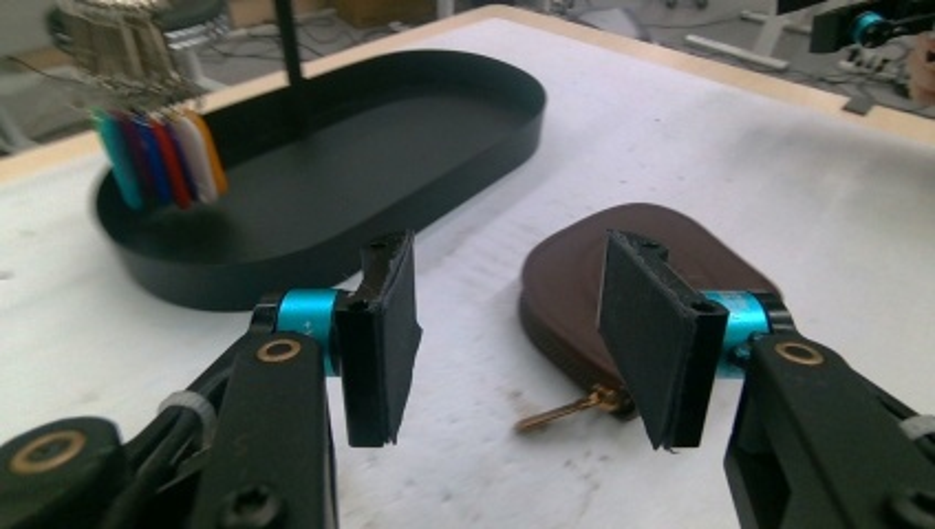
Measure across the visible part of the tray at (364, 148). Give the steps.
Physical size ~ 27.6 cm
Opposite edges: (117, 252), (544, 103)
Size in pixels = sqrt((544 - 117)**2 + (252 - 103)**2) = 452 px
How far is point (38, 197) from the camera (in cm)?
28.0
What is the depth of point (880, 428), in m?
0.06
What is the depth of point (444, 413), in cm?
19.0
